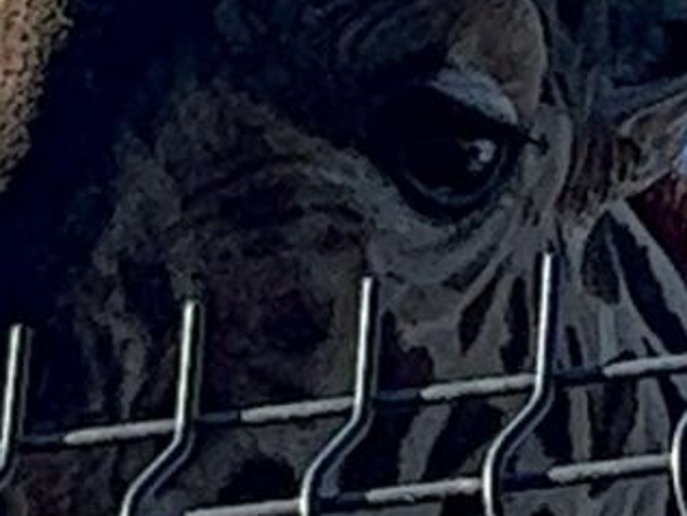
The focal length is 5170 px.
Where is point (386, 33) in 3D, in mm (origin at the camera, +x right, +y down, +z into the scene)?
(58, -301, 6933)

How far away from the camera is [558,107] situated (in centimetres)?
720

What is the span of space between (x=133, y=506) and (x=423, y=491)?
25cm

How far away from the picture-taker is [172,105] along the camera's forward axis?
6.64 metres

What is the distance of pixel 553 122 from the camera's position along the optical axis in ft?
23.5

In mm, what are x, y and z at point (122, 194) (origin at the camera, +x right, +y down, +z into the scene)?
(-276, -80, 6469)

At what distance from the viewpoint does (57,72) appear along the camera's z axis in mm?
6498

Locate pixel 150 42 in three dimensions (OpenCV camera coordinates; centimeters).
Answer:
(-25, -28, 664)

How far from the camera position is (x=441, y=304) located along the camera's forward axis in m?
6.95

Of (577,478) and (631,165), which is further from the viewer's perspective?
(631,165)

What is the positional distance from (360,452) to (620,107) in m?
0.80

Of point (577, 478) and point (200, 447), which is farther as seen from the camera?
point (200, 447)

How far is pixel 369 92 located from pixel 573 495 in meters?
0.60

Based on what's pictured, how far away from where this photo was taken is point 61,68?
651cm

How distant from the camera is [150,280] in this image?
21.2 ft

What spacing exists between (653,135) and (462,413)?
631 mm

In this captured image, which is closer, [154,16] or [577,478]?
[577,478]

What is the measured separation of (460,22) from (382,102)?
0.19m

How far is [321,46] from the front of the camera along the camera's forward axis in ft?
22.6

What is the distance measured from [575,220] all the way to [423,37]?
441mm

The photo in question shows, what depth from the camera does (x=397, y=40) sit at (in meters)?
6.94
